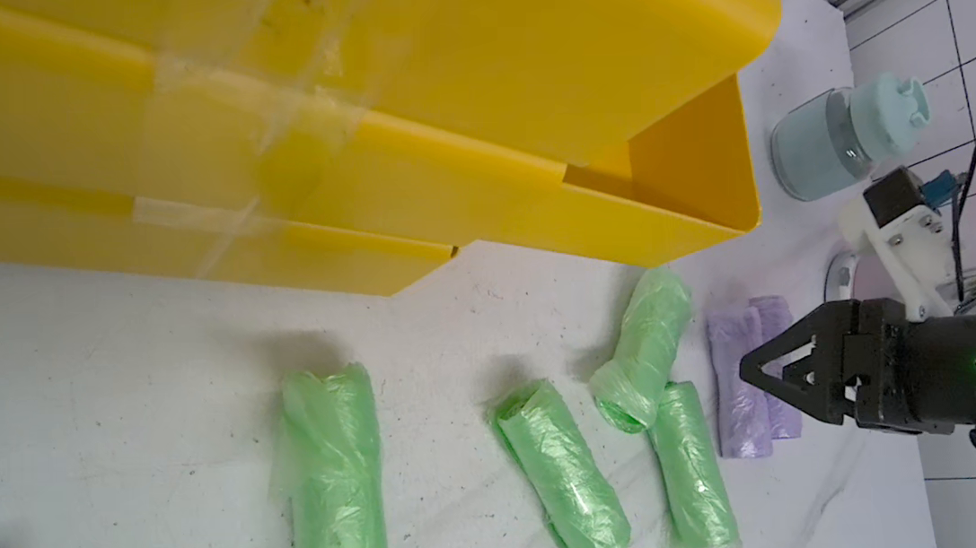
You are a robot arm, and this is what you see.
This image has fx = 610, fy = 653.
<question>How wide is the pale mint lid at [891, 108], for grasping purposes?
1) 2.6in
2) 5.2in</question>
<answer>1)</answer>
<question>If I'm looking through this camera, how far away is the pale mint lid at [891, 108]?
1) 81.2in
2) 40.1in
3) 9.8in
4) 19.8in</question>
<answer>4)</answer>
